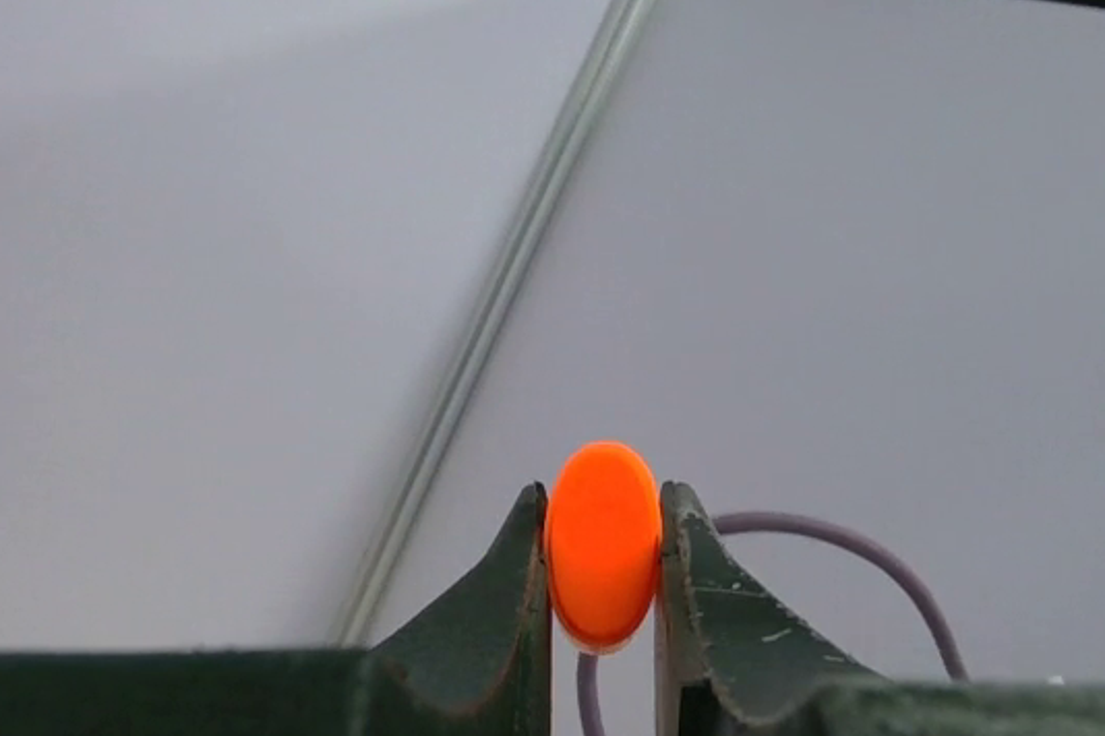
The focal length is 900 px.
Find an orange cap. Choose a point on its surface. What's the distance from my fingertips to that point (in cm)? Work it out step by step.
Where the fingertips would meet: at (612, 503), depth ≈ 14.9 cm
Orange cap: at (601, 519), depth ≈ 11.4 cm
Forward = object depth − fingertip depth = 11.4 − 14.9 = -3.5 cm
Right of the fingertips ≈ -0.1 cm
Down from the fingertips ≈ -0.2 cm
Total distance = √(forward² + right² + down²) = √((-3.5)² + (-0.1)² + (-0.2)²) = 3.5 cm
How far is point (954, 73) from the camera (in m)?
0.854
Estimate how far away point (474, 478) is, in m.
0.968
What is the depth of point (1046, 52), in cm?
82.5
